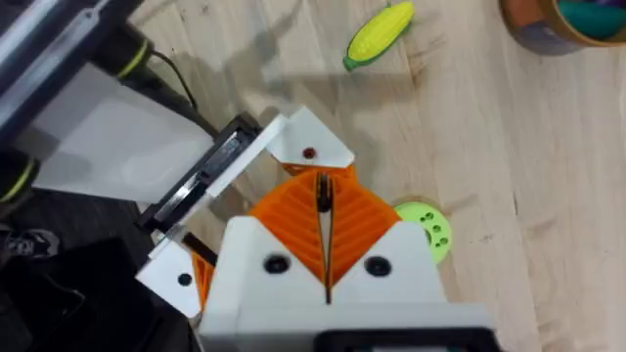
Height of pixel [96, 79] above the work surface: 0.274 m
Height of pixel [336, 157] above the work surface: 0.173 m
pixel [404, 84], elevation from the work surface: 0.000 m
